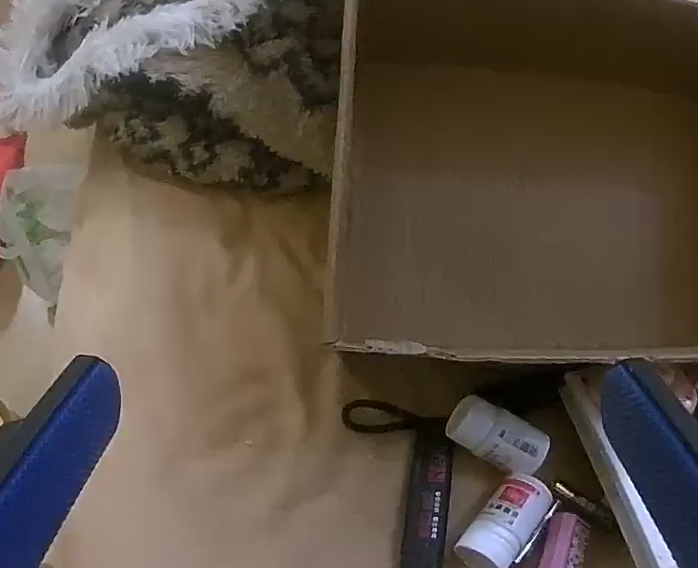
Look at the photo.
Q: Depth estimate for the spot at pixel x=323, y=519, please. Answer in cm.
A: Estimated at 26.0 centimetres.
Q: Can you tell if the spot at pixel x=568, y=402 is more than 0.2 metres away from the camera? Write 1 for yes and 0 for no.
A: 1
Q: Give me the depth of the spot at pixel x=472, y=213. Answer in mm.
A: That's 334 millimetres.
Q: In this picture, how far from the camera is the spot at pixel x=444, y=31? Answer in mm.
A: It's 302 millimetres away.
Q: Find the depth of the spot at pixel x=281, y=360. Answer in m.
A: 0.305 metres.
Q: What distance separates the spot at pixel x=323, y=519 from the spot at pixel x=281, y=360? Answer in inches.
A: My estimate is 3.5 inches.
